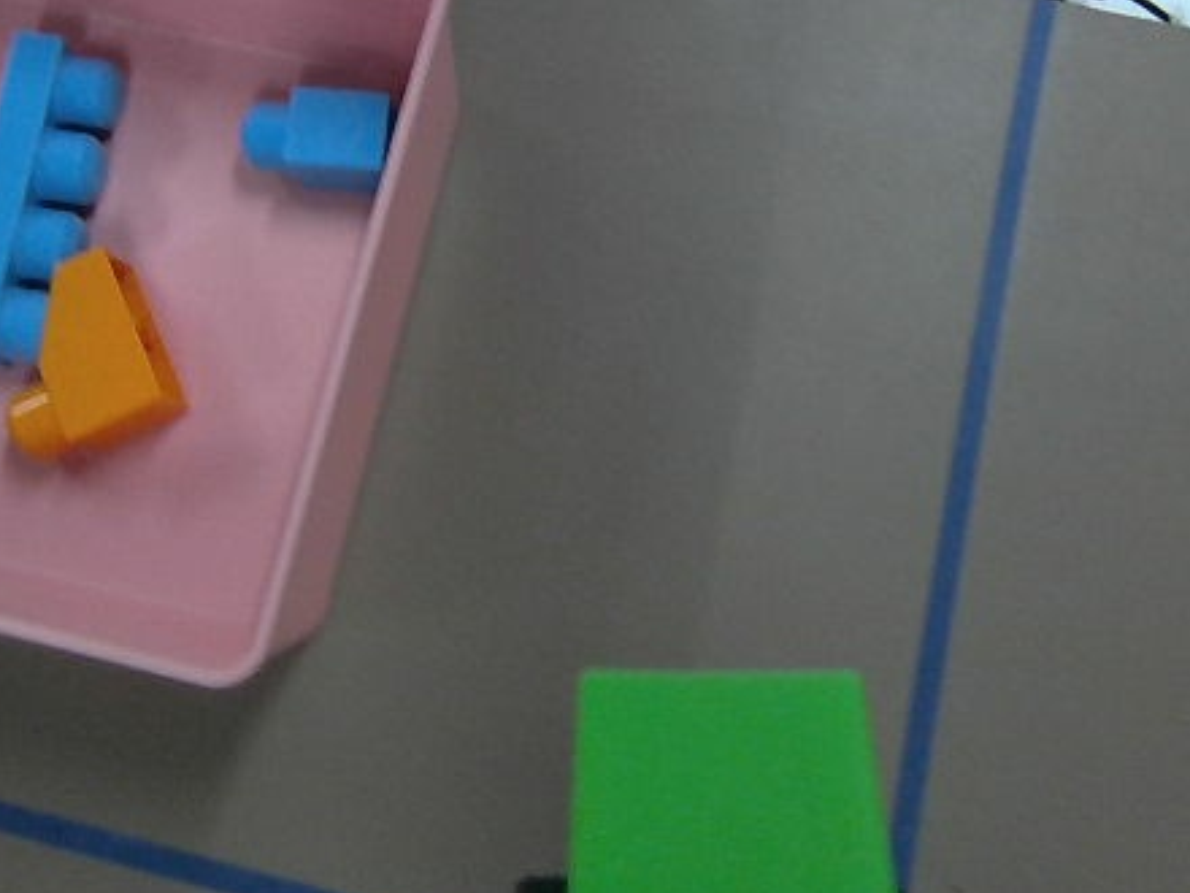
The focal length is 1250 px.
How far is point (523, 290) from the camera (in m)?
0.495
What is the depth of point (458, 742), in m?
0.452
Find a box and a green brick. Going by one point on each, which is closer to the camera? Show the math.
Box: at (177, 556), depth ≈ 47.1 cm
Green brick: at (728, 786), depth ≈ 13.0 cm
Compare the depths: 13.0 < 47.1
Closer: green brick
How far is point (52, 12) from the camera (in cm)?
53.1
